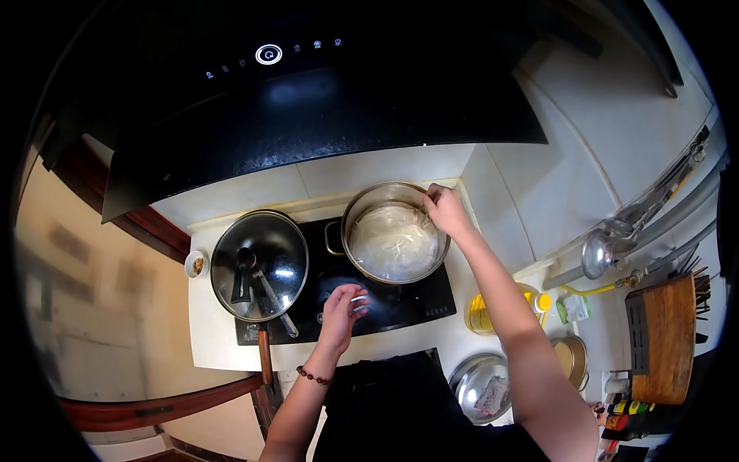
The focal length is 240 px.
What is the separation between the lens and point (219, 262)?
0.62 meters

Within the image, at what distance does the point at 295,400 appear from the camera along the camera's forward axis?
318 millimetres

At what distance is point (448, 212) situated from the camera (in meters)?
0.45

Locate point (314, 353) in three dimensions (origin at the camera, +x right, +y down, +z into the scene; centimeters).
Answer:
(-11.0, 23.1, 37.3)

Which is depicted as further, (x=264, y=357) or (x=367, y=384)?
(x=264, y=357)

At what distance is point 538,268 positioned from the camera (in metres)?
0.75

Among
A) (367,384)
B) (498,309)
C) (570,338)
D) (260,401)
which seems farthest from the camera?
(260,401)

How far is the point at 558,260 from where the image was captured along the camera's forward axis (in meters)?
0.74

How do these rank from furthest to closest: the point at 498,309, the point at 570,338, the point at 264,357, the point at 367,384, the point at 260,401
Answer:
the point at 260,401 → the point at 570,338 → the point at 264,357 → the point at 367,384 → the point at 498,309

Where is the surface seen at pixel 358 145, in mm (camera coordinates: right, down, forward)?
(-21, -102, 287)

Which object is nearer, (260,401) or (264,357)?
(264,357)

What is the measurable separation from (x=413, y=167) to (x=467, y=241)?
0.51 m

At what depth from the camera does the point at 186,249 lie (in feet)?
2.49

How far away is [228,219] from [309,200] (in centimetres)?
35.3

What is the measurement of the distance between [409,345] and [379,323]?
0.13 metres

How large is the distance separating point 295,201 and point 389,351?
61.7cm

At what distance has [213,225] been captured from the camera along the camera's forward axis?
0.82 m

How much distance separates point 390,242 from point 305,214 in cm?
38.1

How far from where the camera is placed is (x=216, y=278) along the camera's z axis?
23.77 inches

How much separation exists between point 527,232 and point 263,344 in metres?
0.78

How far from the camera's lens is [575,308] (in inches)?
24.63

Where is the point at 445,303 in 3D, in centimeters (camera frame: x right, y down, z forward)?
(23.8, 26.3, 74.8)

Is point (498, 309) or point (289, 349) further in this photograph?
point (289, 349)
